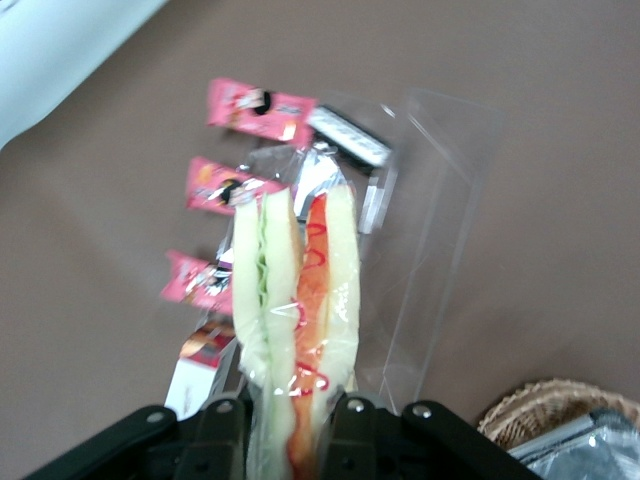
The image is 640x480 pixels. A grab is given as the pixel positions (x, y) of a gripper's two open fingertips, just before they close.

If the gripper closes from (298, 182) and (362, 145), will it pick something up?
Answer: No

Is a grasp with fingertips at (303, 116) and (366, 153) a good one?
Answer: No

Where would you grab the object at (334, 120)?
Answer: [[333, 169], [363, 120]]

